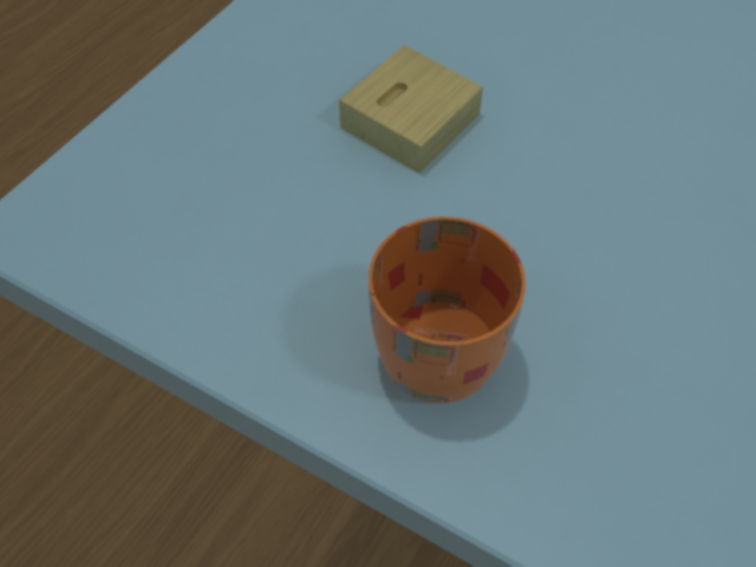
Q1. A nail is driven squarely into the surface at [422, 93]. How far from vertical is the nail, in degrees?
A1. 0 deg

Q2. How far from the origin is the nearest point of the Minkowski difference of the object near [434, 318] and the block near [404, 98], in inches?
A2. 3 inches

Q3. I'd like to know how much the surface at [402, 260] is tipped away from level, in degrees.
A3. 87 deg

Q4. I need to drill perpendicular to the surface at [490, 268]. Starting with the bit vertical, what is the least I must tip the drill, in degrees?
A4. 87 deg

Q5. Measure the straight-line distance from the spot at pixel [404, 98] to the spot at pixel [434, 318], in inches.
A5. 6 inches

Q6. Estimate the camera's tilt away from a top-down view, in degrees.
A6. 35 deg

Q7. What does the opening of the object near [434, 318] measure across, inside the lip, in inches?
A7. 3 inches

